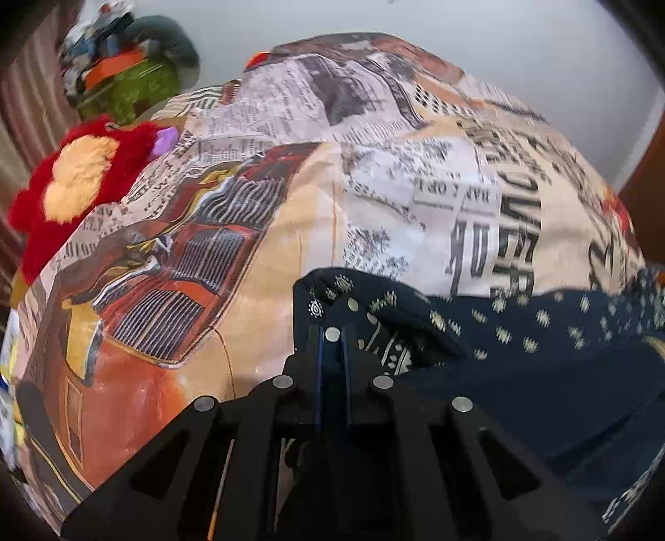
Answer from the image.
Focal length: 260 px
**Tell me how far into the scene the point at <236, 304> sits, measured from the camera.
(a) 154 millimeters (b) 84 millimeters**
a

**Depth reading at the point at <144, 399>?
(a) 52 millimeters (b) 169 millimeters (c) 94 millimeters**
c

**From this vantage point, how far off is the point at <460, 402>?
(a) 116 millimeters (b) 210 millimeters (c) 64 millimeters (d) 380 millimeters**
c

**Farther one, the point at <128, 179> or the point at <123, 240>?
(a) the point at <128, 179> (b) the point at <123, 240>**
a

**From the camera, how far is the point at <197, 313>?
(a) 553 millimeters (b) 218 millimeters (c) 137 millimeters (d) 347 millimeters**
c

